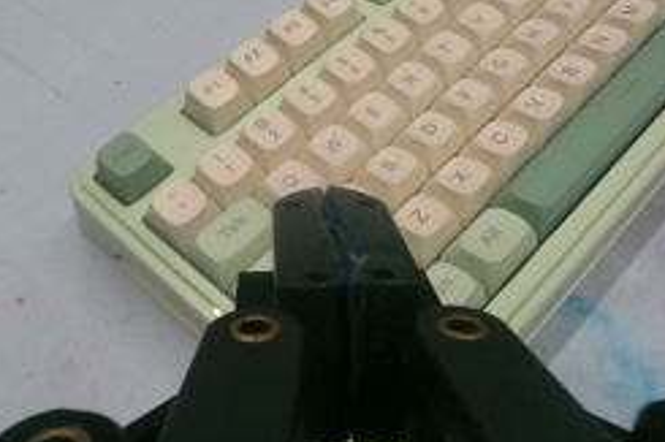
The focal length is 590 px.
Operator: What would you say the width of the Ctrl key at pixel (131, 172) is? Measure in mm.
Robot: 20 mm.
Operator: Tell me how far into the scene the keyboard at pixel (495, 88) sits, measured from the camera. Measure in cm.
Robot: 19.1 cm.
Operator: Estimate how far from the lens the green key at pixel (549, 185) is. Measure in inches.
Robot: 6.6 in.
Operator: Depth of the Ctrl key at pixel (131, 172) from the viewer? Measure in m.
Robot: 0.182 m.
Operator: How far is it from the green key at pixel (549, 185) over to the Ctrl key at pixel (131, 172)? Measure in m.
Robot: 0.124 m.
